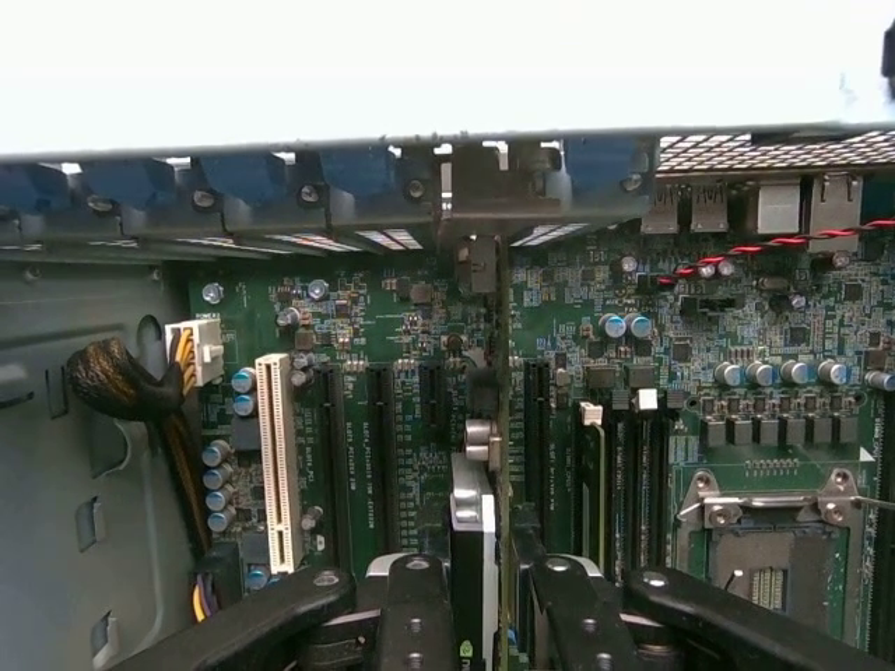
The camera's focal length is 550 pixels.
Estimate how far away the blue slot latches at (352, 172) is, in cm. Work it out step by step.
True size ≈ 1.2 cm
Edges: (323, 175), (394, 170)
Size in the image = √((394 − 323)² + (175 − 170)²) = 71 px
Distance = focal length × true size / size in the image = 550 × 1.2 / 71 = 9.3 cm
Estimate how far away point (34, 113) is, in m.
0.063
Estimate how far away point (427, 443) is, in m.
0.222
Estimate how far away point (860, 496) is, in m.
0.220
